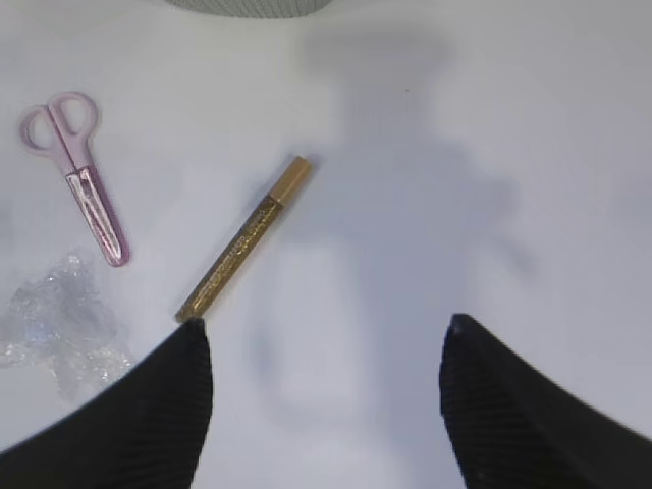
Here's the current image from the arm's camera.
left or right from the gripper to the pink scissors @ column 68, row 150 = left
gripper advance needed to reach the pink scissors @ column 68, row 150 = 22.7 cm
